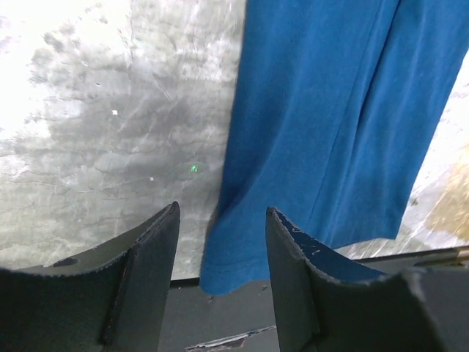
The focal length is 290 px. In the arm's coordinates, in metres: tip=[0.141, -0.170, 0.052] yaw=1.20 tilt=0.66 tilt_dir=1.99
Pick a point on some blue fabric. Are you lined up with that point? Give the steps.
Blue fabric: at (346, 81)
Spot straight below the gripper: (191, 179)
Error right in the image ≈ 0.113 m
Error up in the image ≈ 0.057 m
Image right, in the arm's axes = (cos(yaw), sin(yaw)) = (cos(1.20), sin(1.20)) = (0.362, 0.932)
Image up, in the arm's axes = (-sin(yaw), cos(yaw)) = (-0.932, 0.362)
Move = error right × image right + error up × image up = 0.113 × (0.362, 0.932) + 0.057 × (-0.932, 0.362) = (-0.012, 0.126) m
New position = tip + move = (0.141, -0.170) + (-0.012, 0.126) = (0.129, -0.044) m
Length of the move = √((-0.012)² + 0.126²) = 0.127 m
Lined up (within 0.02 m)? 0.127 ≥ 0.02, so no
